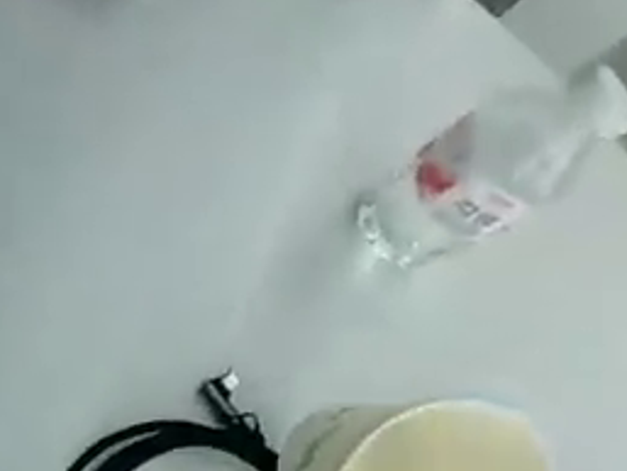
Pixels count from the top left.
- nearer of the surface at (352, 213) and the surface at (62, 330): surface at (62, 330)
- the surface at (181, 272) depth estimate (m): 0.262
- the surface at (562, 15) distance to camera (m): 1.651
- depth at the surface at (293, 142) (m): 0.329
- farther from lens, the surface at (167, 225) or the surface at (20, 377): surface at (167, 225)
